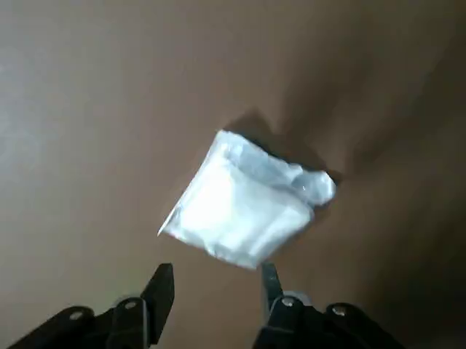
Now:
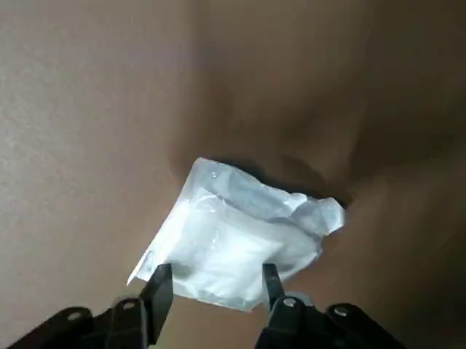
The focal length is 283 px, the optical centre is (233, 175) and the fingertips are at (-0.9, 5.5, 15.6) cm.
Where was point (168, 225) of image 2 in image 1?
[193, 185]
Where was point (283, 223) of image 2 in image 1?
[283, 190]
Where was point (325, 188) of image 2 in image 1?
[320, 166]
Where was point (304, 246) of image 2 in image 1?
[299, 211]
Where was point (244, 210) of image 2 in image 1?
[253, 176]
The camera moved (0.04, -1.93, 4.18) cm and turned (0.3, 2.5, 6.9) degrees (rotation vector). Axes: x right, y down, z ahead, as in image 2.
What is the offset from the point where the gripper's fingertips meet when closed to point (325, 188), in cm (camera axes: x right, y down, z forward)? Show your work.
Same point in image 1: (320, 166)
Lens distortion: small
Corrected for the turn = (320, 166) rotated by (-0.3, -2.5, -6.9) degrees = (305, 158)
Parallax in y = 158 − 188 = -30 px
Pixels from centre = 158 − 175 = -17 px
Depth = (focal length × move down − pixels from centre × move ahead) ÷ parallax = (283 × (-1.93) − (-17) × 4.18) ÷ (-30) = (-546.19 − (-71.06)) ÷ (-30) = -475.13 ÷ (-30) = 15.8 cm
Right of the camera = (x − centre x) × depth ÷ focal length = (325 − 233) × 15.8 ÷ 283 = 5.1 cm
Down from the camera = (y − centre y) × depth ÷ focal length = (188 − 175) × 15.8 ÷ 283 = 0.7 cm
From the fingertips = (right, down, depth) − fingertips = (5.1, 0.7, 15.8) − (-0.9, 5.5, 15.6) = (6.0, -4.8, 0.2) cm
Between the fingers? no
